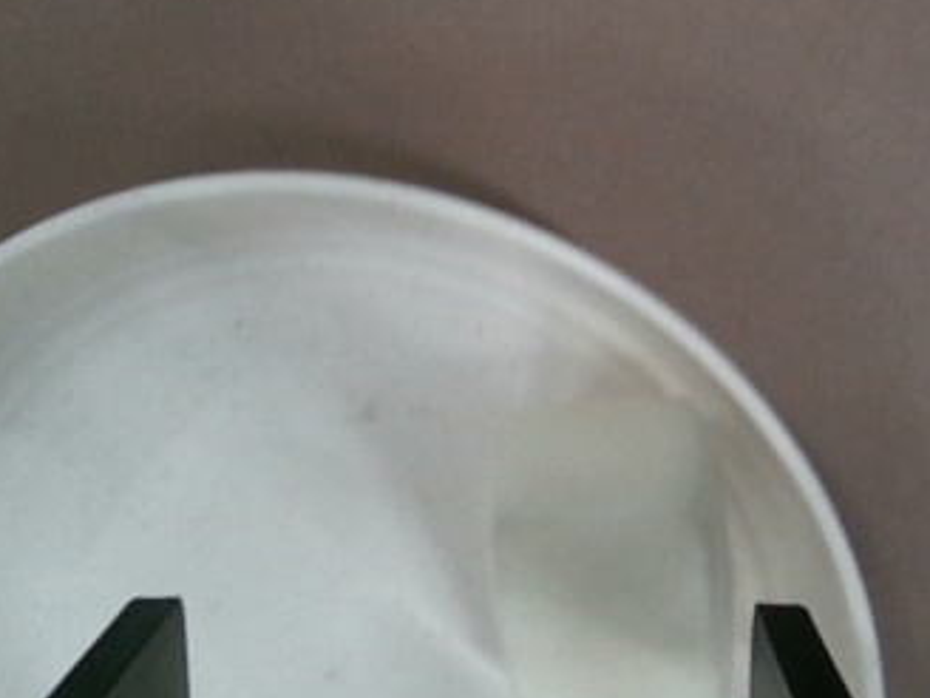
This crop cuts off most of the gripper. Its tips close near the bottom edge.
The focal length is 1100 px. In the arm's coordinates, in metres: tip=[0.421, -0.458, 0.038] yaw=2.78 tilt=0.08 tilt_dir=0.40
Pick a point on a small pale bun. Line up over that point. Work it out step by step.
Small pale bun: at (605, 594)
Going straight down, the gripper lands at: (491, 579)
Error right in the image: about 0.021 m
Error up in the image: about -0.001 m
Image right, in the arm's axes = (cos(yaw), sin(yaw)) = (cos(2.78), sin(2.78)) = (-0.935, 0.354)
Image up, in the arm's axes = (-sin(yaw), cos(yaw)) = (-0.354, -0.935)
Move = error right * image right + error up * image up = 0.021 * (-0.935, 0.354) + (-0.001) * (-0.354, -0.935) = (-0.019, 0.008) m
Target = tip + move = (0.421, -0.458) + (-0.019, 0.008) = (0.402, -0.450) m
Distance to move = sqrt((-0.019)^2 + 0.008^2) = 0.021 m
Lined up already (within 0.02 m)? 0.021 >= 0.02, so no
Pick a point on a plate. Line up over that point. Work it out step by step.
Plate: at (188, 424)
Going straight down, the gripper lands at: (491, 579)
Error right in the image: about -0.056 m
Error up in the image: about 0.028 m
Image right, in the arm's axes = (cos(yaw), sin(yaw)) = (cos(2.78), sin(2.78)) = (-0.935, 0.354)
Image up, in the arm's axes = (-sin(yaw), cos(yaw)) = (-0.354, -0.935)
Move = error right * image right + error up * image up = -0.056 * (-0.935, 0.354) + 0.028 * (-0.354, -0.935) = (0.042, -0.046) m
Target = tip + move = (0.421, -0.458) + (0.042, -0.046) = (0.463, -0.504) m
Distance to move = sqrt(0.042^2 + (-0.046)^2) = 0.062 m
Lined up already (within 0.02 m)? 0.062 >= 0.02, so no
